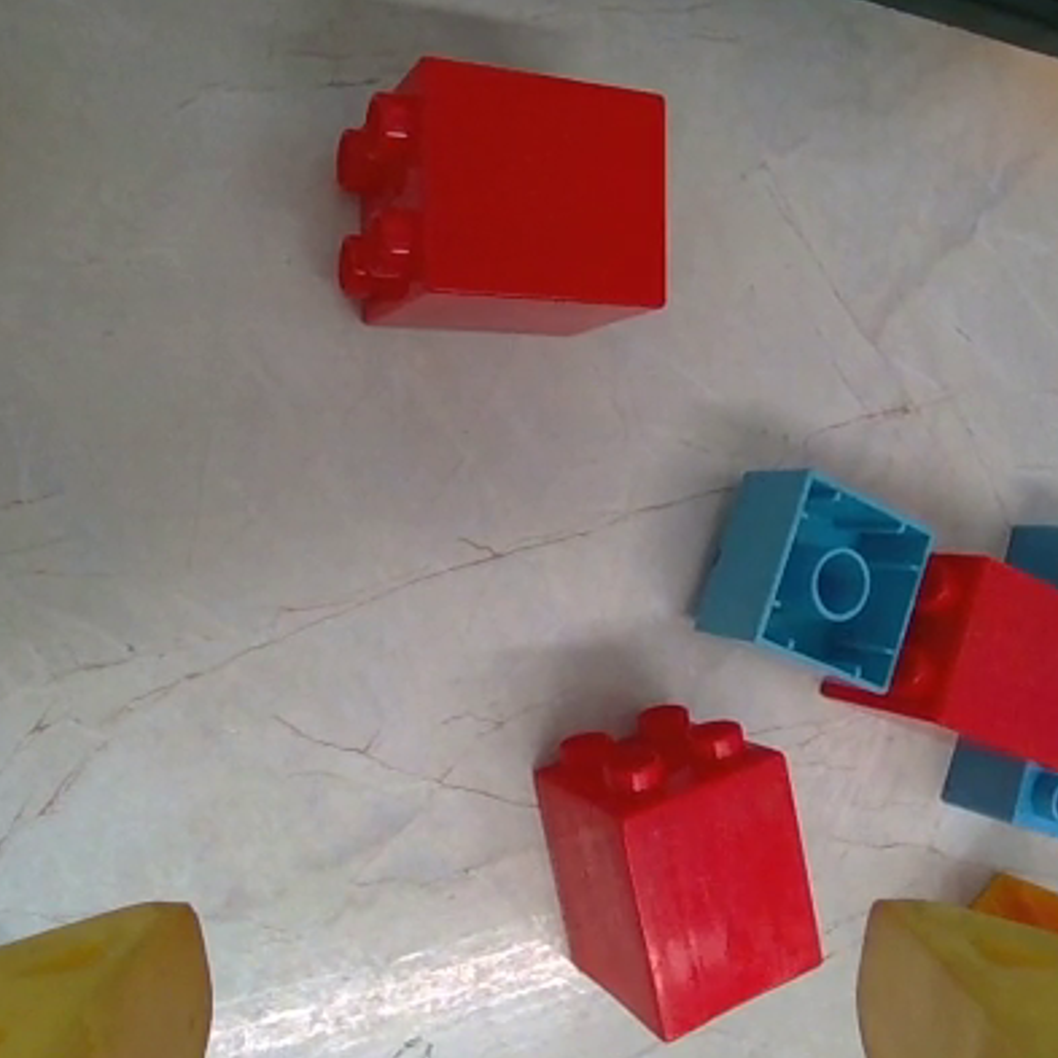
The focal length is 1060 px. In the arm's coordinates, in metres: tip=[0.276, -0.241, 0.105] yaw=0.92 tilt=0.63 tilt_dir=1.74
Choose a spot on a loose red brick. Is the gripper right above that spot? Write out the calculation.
Loose red brick: pixel (679, 870)
Going straight down, the gripper lands at: (289, 779)
Gap right in the image ≈ 0.052 m
Gap up in the image ≈ -0.013 m
Image right, in the arm's axes = (cos(yaw), sin(yaw)) = (cos(0.92), sin(0.92)) = (0.606, 0.796)
Image up, in the arm's axes = (-sin(yaw), cos(yaw)) = (-0.796, 0.606)
Move = gap right * image right + gap up * image up = 0.052 * (0.606, 0.796) + (-0.013) * (-0.796, 0.606) = (0.042, 0.034) m
New position = tip + move = (0.276, -0.241) + (0.042, 0.034) = (0.318, -0.207) m
Distance to move = sqrt(0.042^2 + 0.034^2) = 0.054 m
Lined up (within 0.02 m)? 0.054 >= 0.02, so no
